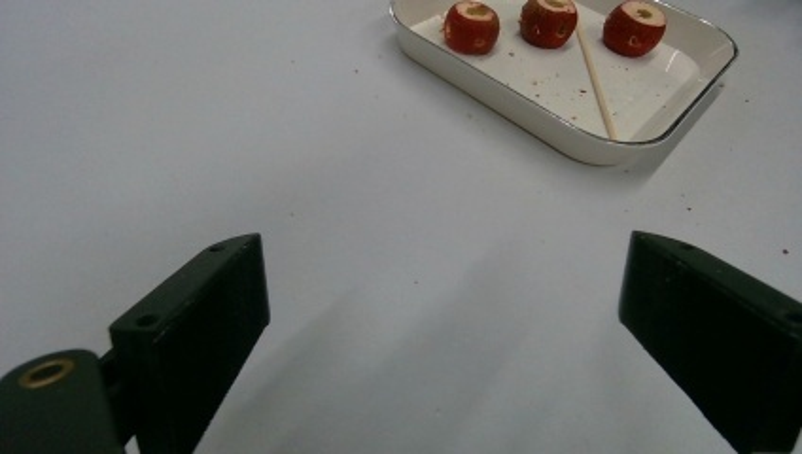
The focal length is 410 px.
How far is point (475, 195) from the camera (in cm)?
16.2
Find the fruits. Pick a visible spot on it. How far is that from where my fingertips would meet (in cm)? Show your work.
Where the fingertips would meet: pixel (436, 254), depth ≈ 11.4 cm
Fruits: pixel (471, 27), depth ≈ 20.5 cm
Forward = object depth - fingertip depth = 20.5 - 11.4 = 9.1 cm
Right of the fingertips ≈ 2.6 cm
Down from the fingertips ≈ -10.8 cm
Straight-line distance = √(forward² + right² + down²) = √(9.1² + 2.6² + (-10.8)²) = 14.4 cm
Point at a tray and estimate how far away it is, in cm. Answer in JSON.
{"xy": [575, 140], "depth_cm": 16.7}
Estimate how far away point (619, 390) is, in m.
0.121
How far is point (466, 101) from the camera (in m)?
0.197
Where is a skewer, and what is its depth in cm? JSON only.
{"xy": [596, 80], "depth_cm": 21.2}
